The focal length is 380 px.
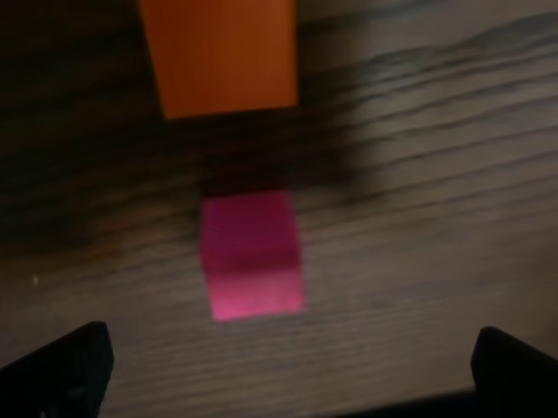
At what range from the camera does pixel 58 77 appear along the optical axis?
0.292 ft

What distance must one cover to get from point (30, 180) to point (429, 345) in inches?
6.60

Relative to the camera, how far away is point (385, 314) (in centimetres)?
15.4

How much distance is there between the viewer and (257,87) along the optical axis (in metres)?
0.070

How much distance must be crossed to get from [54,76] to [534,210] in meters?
0.154

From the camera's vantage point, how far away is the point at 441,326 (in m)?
0.164

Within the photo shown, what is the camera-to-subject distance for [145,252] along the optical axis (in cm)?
12.0

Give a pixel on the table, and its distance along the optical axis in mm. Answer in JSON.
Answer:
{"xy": [505, 174], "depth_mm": 122}

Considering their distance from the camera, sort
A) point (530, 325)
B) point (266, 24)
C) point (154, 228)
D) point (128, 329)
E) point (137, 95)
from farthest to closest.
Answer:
1. point (530, 325)
2. point (128, 329)
3. point (154, 228)
4. point (137, 95)
5. point (266, 24)

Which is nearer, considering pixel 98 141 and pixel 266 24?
pixel 266 24

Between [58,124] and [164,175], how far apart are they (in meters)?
0.028

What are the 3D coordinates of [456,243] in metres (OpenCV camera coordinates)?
(0.065, 0.013, 0.136)

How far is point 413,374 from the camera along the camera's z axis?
18.3cm

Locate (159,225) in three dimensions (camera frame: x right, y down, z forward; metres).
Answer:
(-0.036, 0.005, 0.115)

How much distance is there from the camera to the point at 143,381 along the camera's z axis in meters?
0.157

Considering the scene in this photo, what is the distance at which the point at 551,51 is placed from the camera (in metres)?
0.101

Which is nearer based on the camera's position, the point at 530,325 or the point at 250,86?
the point at 250,86

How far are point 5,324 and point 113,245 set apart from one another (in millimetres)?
52
